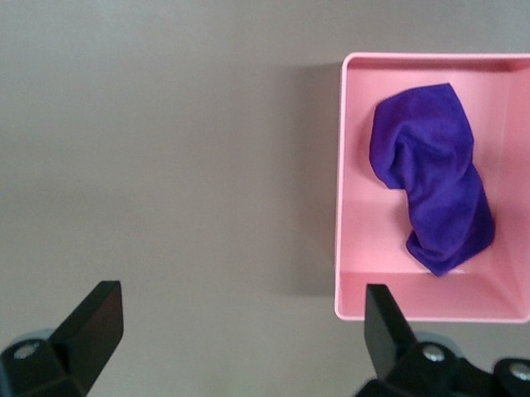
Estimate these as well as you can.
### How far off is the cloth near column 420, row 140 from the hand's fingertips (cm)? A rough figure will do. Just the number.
42

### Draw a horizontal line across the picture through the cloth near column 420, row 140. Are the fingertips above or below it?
below

